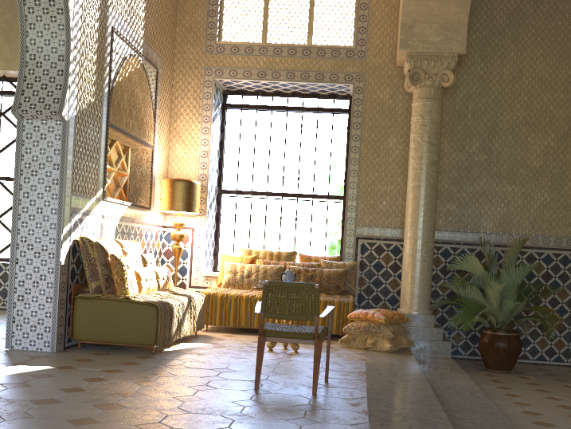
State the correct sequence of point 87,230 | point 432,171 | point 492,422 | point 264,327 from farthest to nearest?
point 432,171 → point 87,230 → point 264,327 → point 492,422

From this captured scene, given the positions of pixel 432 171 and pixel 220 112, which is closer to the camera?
pixel 432 171

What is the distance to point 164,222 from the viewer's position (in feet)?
47.5

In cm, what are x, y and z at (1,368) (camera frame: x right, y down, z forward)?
(-326, 177, 809)

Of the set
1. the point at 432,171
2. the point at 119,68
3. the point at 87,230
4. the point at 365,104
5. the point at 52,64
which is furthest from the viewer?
the point at 365,104

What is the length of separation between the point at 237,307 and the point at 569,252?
6.54 meters

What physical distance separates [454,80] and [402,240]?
3.20 m

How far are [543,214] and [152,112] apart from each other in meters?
7.76

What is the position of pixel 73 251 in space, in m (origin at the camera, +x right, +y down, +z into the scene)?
(-2.98, 0.53, 10.01)

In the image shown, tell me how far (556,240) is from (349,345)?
16.3ft

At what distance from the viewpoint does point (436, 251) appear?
45.6 feet

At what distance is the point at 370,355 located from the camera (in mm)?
10948

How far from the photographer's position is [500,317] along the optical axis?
11992mm

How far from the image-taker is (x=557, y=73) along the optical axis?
45.5 feet

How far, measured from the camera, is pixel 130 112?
12.1 meters

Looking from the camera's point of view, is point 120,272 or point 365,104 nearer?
point 120,272

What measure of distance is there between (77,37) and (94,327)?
3.98 m

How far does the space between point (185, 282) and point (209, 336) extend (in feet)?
7.77

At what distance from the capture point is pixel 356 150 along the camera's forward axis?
14193 millimetres

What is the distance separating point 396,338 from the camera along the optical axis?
1169 cm

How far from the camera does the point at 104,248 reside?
10.1 meters

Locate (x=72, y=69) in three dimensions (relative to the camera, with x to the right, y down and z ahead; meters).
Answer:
(-2.87, -1.94, 9.79)

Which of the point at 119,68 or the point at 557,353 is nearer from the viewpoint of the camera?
the point at 119,68
